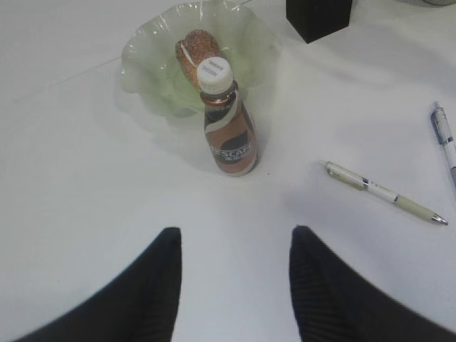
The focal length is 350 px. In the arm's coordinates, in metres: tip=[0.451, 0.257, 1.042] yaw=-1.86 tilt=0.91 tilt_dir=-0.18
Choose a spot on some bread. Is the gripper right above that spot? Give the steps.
Bread: at (198, 46)
Where the gripper would land: (270, 327)
Gap right in the picture ≈ -0.075 m
Gap up in the picture ≈ 0.337 m
Picture right, in the arm's axes = (cos(yaw), sin(yaw)) = (cos(-1.86), sin(-1.86)) = (-0.285, -0.958)
Picture up, in the arm's axes = (-sin(yaw), cos(yaw)) = (0.958, -0.285)
Move = gap right × picture right + gap up × picture up = -0.075 × (-0.285, -0.958) + 0.337 × (0.958, -0.285) = (0.344, -0.024) m
Goal = tip + move = (0.451, 0.257) + (0.344, -0.024) = (0.795, 0.233) m
Length of the move = √(0.344² + (-0.024)²) = 0.345 m
Lined up (within 0.02 m)? 0.345 ≥ 0.02, so no
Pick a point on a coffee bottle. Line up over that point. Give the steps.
Coffee bottle: at (229, 124)
Where the gripper would land: (270, 327)
Gap right in the picture ≈ -0.027 m
Gap up in the picture ≈ 0.174 m
Picture right, in the arm's axes = (cos(yaw), sin(yaw)) = (cos(-1.86), sin(-1.86)) = (-0.285, -0.958)
Picture up, in the arm's axes = (-sin(yaw), cos(yaw)) = (0.958, -0.285)
Move = gap right × picture right + gap up × picture up = -0.027 × (-0.285, -0.958) + 0.174 × (0.958, -0.285) = (0.174, -0.024) m
Goal = tip + move = (0.451, 0.257) + (0.174, -0.024) = (0.625, 0.233) m
Length of the move = √(0.174² + (-0.024)²) = 0.176 m
Lined up before the move (within 0.02 m)? 0.176 ≥ 0.02, so no
